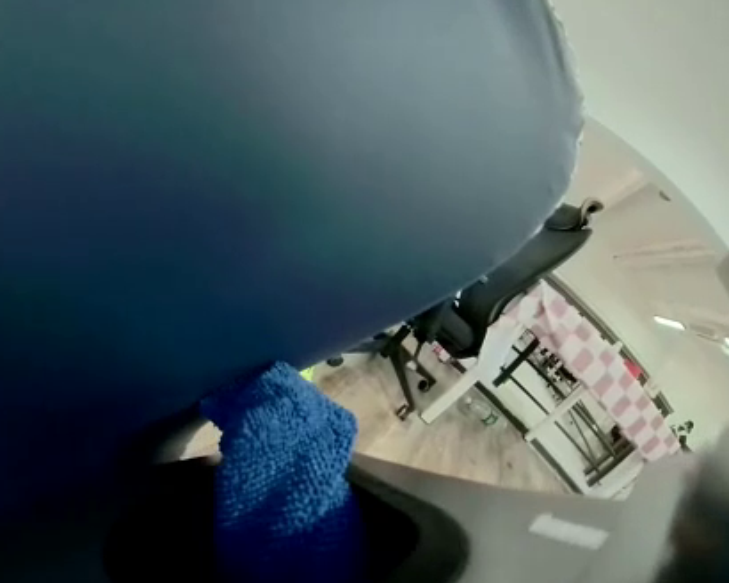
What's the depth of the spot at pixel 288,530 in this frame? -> 5.4 cm
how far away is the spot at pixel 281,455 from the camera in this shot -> 6.8 cm
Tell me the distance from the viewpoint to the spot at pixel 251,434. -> 6.8 cm
